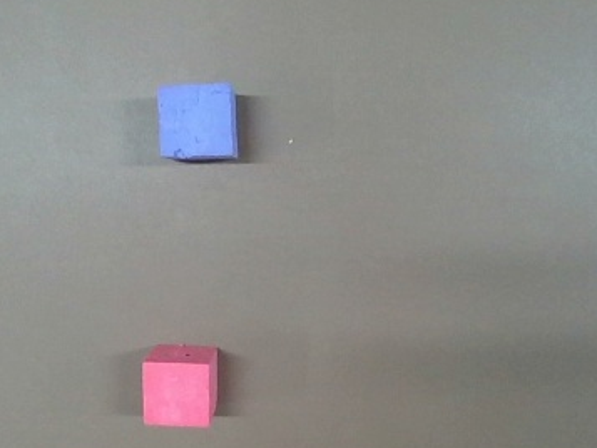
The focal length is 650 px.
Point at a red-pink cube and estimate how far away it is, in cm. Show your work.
Location: (178, 370)
Edge pixels: (178, 424), (181, 344)
Size in pixels = sqrt((181 - 178)**2 + (424 - 344)**2) = 80 px
Real size ~ 7.6 cm
Depth = focal length * real size / size in pixels = 650 * 7.6 / 80 = 61.8 cm
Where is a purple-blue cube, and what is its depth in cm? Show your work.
Location: (196, 114)
Edge pixels: (159, 122), (236, 122)
Size in pixels = 236 - 159 = 77 px
Real size ~ 6.4 cm
Depth = focal length * real size / size in pixels = 650 * 6.4 / 77 = 54.0 cm
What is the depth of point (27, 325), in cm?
63.3
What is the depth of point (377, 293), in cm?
61.2
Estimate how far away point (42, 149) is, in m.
0.607
